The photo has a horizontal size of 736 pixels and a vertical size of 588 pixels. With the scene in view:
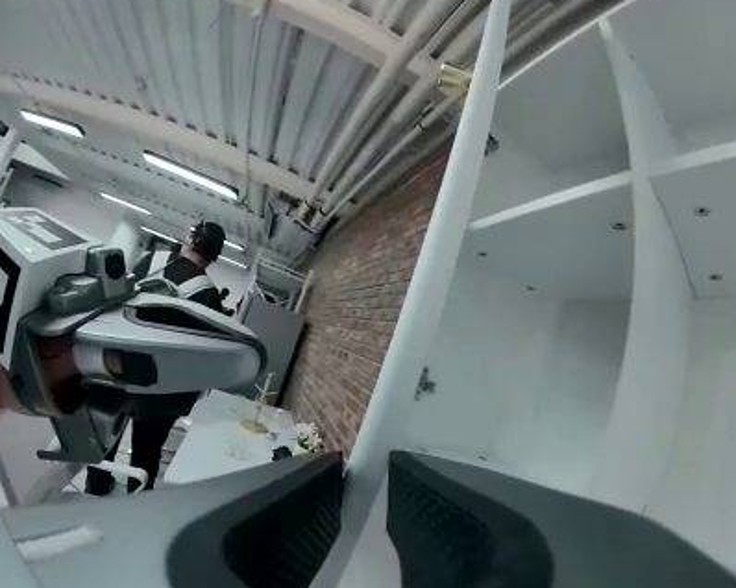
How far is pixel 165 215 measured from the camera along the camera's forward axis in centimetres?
493.1

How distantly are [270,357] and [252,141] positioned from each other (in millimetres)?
2174

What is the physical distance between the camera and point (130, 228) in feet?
16.962

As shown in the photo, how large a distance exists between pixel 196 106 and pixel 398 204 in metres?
2.280

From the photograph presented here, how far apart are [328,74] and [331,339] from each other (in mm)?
1762

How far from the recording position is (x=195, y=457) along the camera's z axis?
908mm

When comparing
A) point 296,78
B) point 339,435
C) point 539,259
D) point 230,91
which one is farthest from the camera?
point 230,91

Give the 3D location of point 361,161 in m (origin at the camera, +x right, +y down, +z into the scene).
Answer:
(-0.040, -0.864, 1.768)

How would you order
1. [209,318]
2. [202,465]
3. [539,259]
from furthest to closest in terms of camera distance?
[202,465] > [539,259] > [209,318]

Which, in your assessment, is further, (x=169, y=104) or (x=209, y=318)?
(x=169, y=104)

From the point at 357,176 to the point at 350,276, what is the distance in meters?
0.718

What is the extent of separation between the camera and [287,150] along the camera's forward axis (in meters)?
2.638

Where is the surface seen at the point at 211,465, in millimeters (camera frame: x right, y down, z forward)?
(-622, 668, 906)

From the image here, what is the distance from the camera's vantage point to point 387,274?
139.8 centimetres

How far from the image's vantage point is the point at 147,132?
95.42 inches

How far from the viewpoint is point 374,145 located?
158.8 cm

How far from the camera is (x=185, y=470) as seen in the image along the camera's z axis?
2.608ft

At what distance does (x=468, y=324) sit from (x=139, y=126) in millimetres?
3840

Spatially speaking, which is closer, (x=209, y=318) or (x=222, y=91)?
(x=209, y=318)

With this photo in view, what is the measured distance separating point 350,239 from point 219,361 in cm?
231.6

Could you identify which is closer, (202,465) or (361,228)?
(202,465)

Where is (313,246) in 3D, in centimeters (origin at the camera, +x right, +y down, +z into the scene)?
(-78.8, -69.0, 403.6)

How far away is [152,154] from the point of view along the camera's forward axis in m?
2.597
